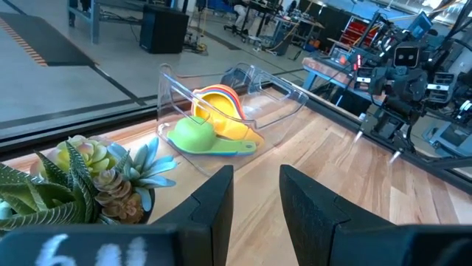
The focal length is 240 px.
**what's the forward distance to the basket seen at (222, 125) from the fingertips along the approach axis
In m, please.**
0.258m

**In image terms, is the basket seen at (222, 125) left of the end effector? Reply YES or NO.**
YES

